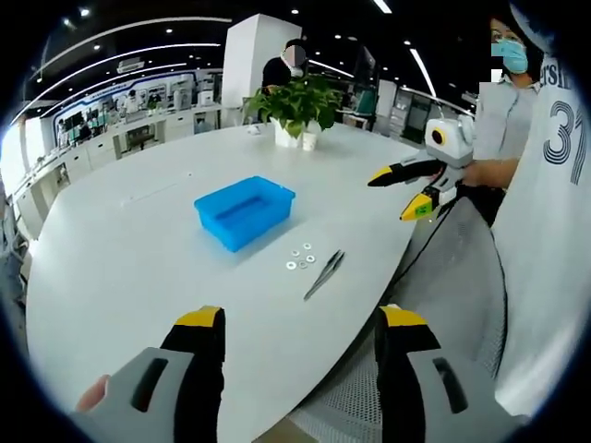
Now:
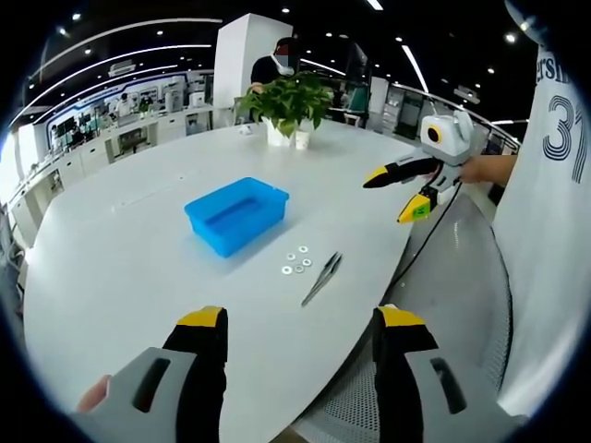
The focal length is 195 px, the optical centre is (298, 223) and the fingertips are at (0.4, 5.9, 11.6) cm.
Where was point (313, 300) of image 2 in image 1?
[315, 295]
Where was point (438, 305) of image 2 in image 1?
[436, 301]
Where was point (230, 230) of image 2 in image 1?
[238, 225]
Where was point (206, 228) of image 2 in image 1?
[215, 223]
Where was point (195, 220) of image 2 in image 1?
[204, 215]
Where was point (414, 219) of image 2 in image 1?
[416, 217]
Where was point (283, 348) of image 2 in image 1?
[285, 341]
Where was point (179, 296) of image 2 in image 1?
[186, 290]
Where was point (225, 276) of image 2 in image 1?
[232, 270]
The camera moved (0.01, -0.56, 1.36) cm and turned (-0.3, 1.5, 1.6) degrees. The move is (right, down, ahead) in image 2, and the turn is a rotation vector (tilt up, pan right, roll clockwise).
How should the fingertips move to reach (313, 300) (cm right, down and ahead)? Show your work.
Match in image 1: (315, 295)
Lens distortion: small
With the camera's turn undone = (315, 295) rotated by (0.3, -1.5, -1.6) degrees = (312, 293)
Disparity in y = 293 − 300 = -7 px, too small to triangulate
Depth ≈ 26.0 cm
Right of the camera ≈ 2.1 cm
Down from the camera ≈ 10.9 cm
From the fingertips = (right, down, depth) − fingertips = (2.1, 10.9, 26.0) − (0.4, 5.9, 11.6) = (1.7, 5.0, 14.4) cm
Is that point where the fingertips would close? no
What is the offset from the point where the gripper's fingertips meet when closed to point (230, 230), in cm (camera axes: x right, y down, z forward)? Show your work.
Match in image 1: (238, 225)
Lens distortion: small
With the camera's turn undone = (238, 225) rotated by (0.3, -1.5, -1.6) degrees = (232, 226)
Disparity in y = 226 − 230 = -4 px, too small to triangulate
Depth ≈ 27.8 cm
Right of the camera ≈ -10.2 cm
Down from the camera ≈ 1.0 cm
From the fingertips = (right, down, depth) − fingertips = (-10.2, 1.0, 27.8) − (0.4, 5.9, 11.6) = (-10.6, -4.9, 16.2) cm
Is that point where the fingertips would close? no
